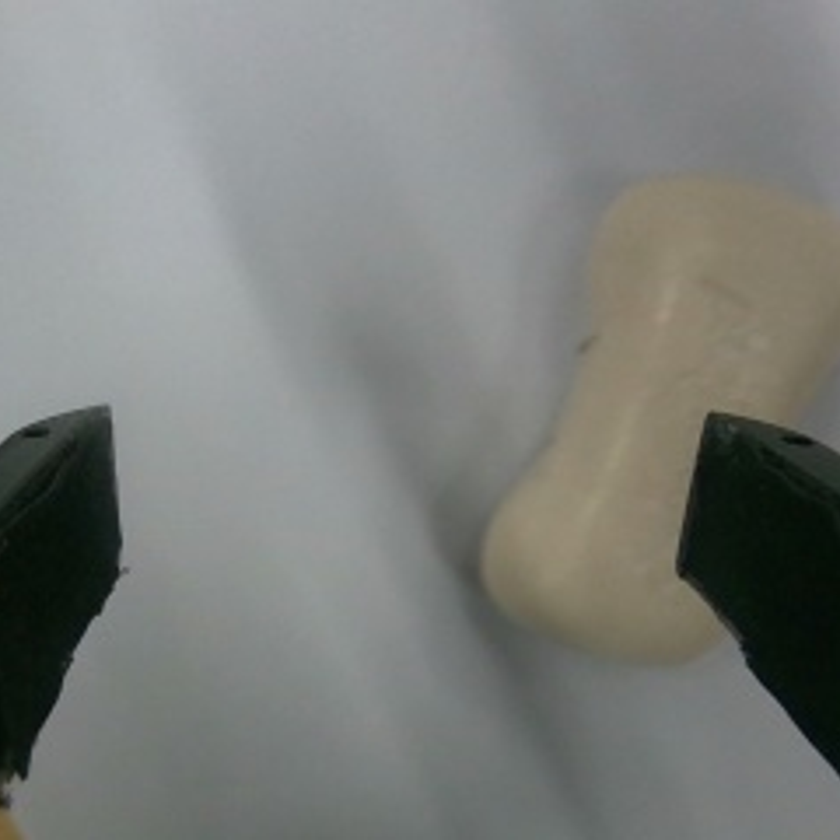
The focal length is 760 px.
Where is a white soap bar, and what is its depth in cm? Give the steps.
Pixel: (729, 267)
Endpoints: (581, 644), (763, 189)
Apparent span = √((763 - 581)² + (644 - 189)²) = 490 px
Actual span ≈ 8.9 cm
Depth = focal length × actual span / apparent span = 760 × 8.9 / 490 = 13.8 cm
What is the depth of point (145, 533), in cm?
17.8
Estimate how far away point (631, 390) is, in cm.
13.5
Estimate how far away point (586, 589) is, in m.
0.14
